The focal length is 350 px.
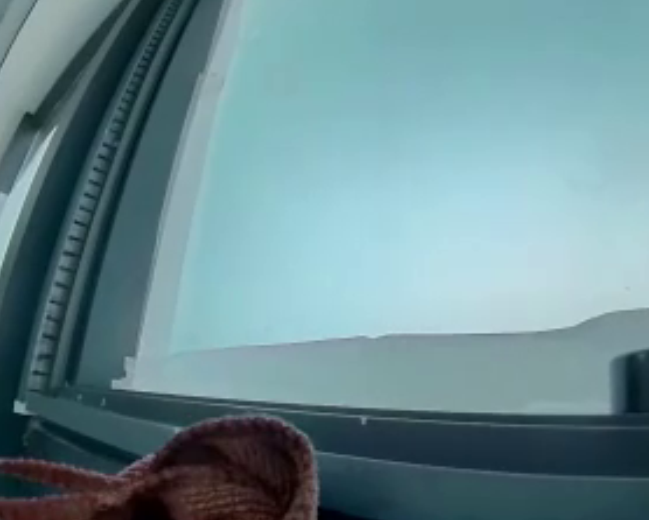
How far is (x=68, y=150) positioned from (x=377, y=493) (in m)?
0.392

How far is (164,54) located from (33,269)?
0.301m

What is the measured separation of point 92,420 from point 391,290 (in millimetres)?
169

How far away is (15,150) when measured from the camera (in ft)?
5.110

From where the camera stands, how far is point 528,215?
16.9cm

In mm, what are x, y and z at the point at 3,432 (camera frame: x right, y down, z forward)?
(-258, 127, 189)

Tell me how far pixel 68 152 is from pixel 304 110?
23.4 cm

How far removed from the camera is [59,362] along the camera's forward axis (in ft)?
0.729

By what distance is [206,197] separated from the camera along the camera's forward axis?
0.318 metres

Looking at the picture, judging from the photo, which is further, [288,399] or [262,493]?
[288,399]

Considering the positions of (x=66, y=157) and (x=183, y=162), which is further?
(x=183, y=162)

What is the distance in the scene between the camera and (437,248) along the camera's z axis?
0.606 ft

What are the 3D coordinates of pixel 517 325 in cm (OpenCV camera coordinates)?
(8.5, 2.5, 14.8)

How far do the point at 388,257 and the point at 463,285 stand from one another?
0.044 m

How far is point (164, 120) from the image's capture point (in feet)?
1.206

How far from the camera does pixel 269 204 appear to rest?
0.267m

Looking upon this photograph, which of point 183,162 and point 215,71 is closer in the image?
point 183,162

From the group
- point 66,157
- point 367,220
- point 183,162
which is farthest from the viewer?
point 183,162

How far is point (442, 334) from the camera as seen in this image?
163mm

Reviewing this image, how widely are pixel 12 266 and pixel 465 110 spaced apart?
0.362m

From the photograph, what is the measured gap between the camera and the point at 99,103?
34.2 cm

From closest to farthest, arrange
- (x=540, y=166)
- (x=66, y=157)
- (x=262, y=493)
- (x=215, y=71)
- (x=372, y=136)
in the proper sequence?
(x=262, y=493) < (x=540, y=166) < (x=372, y=136) < (x=66, y=157) < (x=215, y=71)

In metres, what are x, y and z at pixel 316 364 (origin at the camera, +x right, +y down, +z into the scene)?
(-0.004, 0.057, 0.188)
